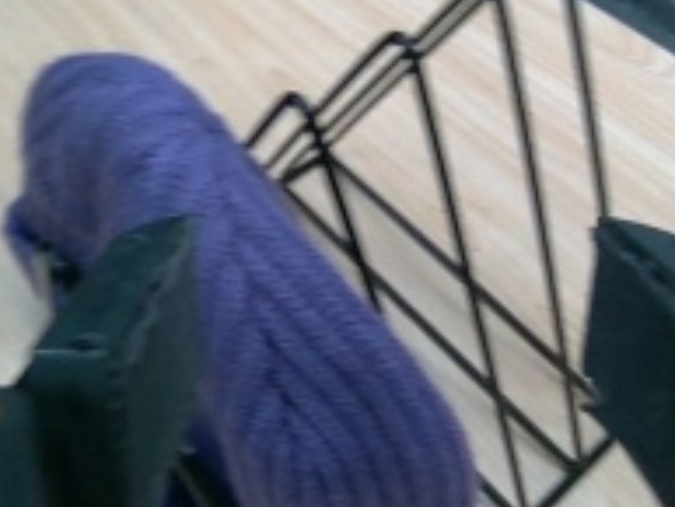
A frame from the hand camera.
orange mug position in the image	not in frame
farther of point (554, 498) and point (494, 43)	point (494, 43)
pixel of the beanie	(288, 330)
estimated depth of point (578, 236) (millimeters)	367
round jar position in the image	round jar not found
